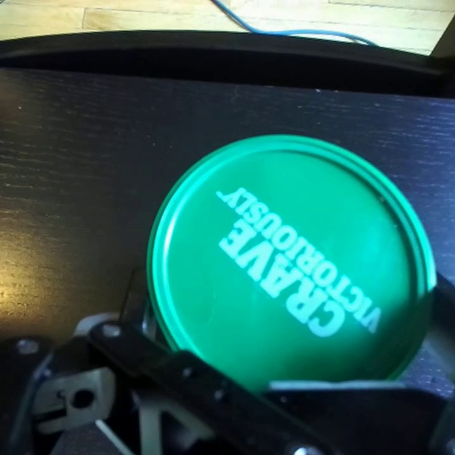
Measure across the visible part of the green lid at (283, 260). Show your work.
Real size ~ 8.7 cm
Opposite edges: (148, 273), (429, 247)
Size in the image = sqrt((429 - 148)**2 + (273 - 247)**2) = 282 px
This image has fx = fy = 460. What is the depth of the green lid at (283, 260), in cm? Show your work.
Distance from the camera = focal length * real size / size in the image = 460 * 8.7 / 282 = 14.2 cm
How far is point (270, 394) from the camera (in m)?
0.10
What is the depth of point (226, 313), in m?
0.14
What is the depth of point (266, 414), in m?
0.08
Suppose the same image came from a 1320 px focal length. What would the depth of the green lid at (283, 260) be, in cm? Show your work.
Distance from the camera = focal length * real size / size in the image = 1320 * 8.7 / 282 = 40.7 cm
